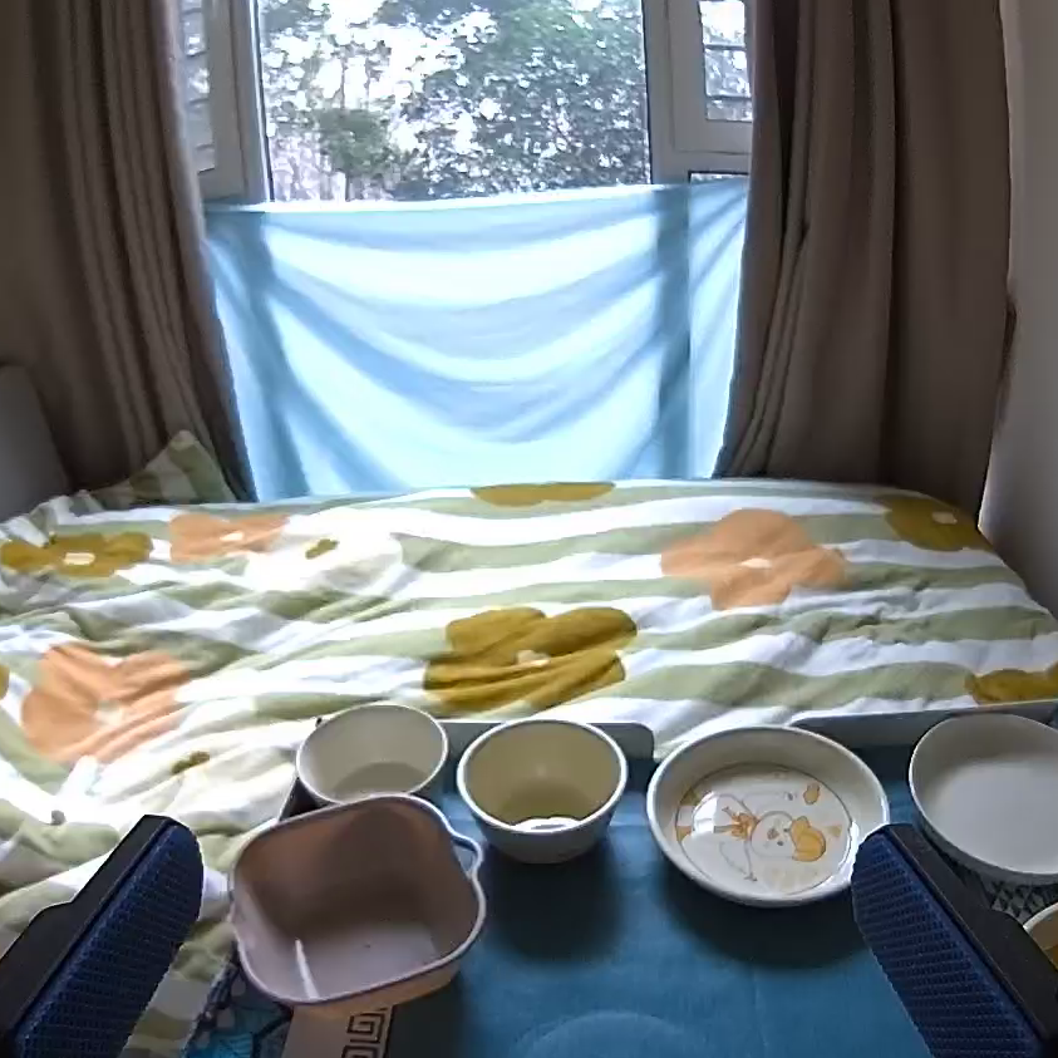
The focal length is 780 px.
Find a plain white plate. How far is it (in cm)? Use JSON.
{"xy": [1012, 798], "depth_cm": 49.8}
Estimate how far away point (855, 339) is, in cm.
132.2
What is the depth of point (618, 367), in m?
1.558
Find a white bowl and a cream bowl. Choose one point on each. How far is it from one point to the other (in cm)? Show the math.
White bowl: pixel (369, 754), depth ≈ 56.5 cm
Cream bowl: pixel (542, 788), depth ≈ 53.6 cm
Offset in the image plane ≈ 13.0 cm
Depth offset = 56.5 - 53.6 = 2.9 cm
Distance = √(offset in the image plane² + depth offset²) = √(13.0² + 2.9²) = 13.3 cm
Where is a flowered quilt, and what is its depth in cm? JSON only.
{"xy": [404, 616], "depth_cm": 107.7}
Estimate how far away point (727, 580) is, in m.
1.120
